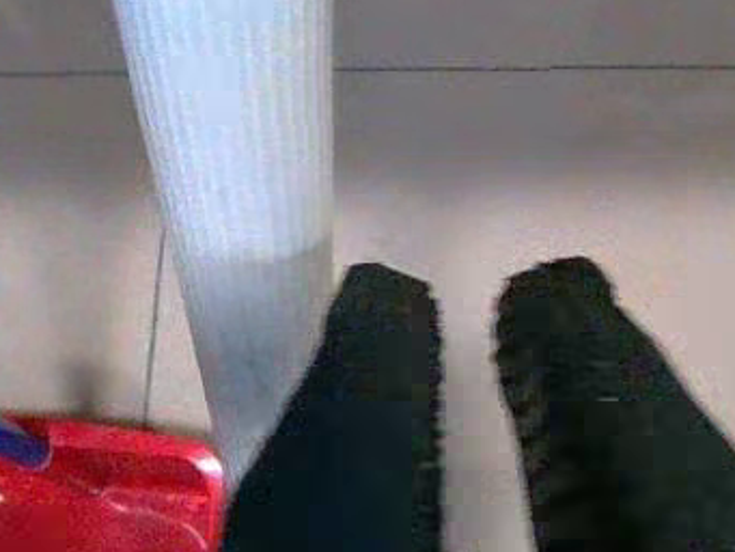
1. i need the depth for point (85,229)
Use centimetres.
About 66.4 centimetres
2. i need the depth for point (733,80)
Use centimetres.
About 69.0 centimetres
3. i need the depth for point (408,106)
Use centimetres.
About 69.1 centimetres
4. i need the depth for point (341,343)
Use centimetres.
About 7.8 centimetres
5. i need the depth for point (190,445)
Use centimetres.
About 54.4 centimetres
6. i need the depth for point (82,205)
Use centimetres.
About 67.0 centimetres
7. How far does the camera sit from point (315,227) in centimetres?
About 13.2 centimetres
8. I'd like to know the distance between point (408,106) and point (315,227). Use centimetres.
About 57.5 centimetres
